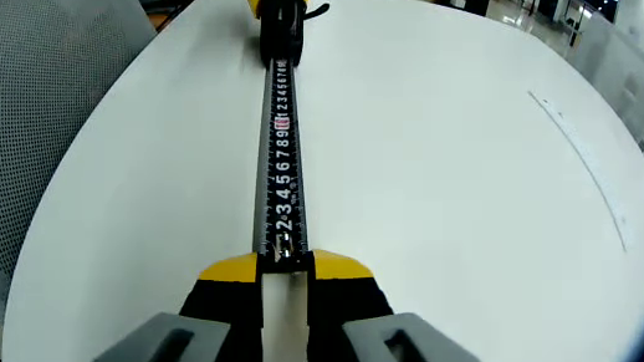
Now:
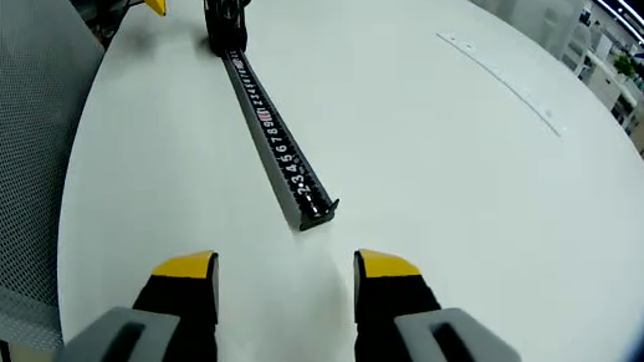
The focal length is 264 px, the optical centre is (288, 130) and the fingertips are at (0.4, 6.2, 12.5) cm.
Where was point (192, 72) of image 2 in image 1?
[231, 77]
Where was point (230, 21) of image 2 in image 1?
[283, 24]
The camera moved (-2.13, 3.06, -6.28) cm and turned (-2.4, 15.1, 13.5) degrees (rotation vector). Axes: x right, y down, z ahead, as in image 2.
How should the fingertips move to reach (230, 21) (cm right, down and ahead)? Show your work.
Same point in image 1: (283, 24)
Lens distortion: too large to triangulate
Depth ≈ 29.8 cm
Right of the camera ≈ -7.0 cm
Down from the camera ≈ -13.3 cm
From the fingertips = (right, down, depth) - fingertips = (-7.0, -13.3, 29.8) - (0.4, 6.2, 12.5) = (-7.4, -19.5, 17.3) cm
Between the fingers? no
